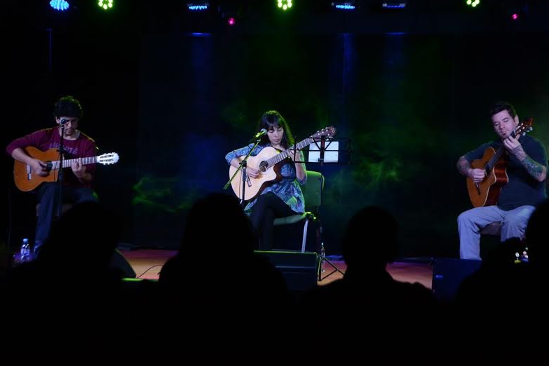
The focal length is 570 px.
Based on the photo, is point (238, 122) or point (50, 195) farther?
point (238, 122)

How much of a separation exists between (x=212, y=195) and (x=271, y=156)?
3.65 metres

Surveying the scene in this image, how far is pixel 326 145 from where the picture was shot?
4.96m

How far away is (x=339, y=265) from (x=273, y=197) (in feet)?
5.34

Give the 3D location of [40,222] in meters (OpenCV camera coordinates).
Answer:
(-2.26, 0.38, 5.53)

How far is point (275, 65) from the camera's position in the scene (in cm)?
720

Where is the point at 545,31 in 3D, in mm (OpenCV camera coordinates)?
(3206, -1789, 6607)

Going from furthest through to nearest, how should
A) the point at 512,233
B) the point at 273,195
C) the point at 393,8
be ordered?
1. the point at 393,8
2. the point at 273,195
3. the point at 512,233

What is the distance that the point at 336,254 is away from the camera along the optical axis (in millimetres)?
7184

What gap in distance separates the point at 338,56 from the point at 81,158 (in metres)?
3.32

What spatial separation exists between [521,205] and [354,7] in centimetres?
306

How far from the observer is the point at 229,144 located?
24.1ft

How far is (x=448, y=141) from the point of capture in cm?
681

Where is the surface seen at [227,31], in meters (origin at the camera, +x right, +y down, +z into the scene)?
(-0.60, -1.96, 7.30)

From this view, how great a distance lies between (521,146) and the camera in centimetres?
475

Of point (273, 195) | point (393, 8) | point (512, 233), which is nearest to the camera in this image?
point (512, 233)

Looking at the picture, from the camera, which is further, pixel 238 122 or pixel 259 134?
pixel 238 122

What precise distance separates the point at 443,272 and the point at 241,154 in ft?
9.95

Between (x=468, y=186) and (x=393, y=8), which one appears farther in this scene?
(x=393, y=8)

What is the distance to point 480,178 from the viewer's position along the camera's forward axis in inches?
201

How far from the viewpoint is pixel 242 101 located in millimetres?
7280

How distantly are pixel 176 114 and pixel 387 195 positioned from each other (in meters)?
2.93

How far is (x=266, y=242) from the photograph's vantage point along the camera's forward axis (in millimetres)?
5421
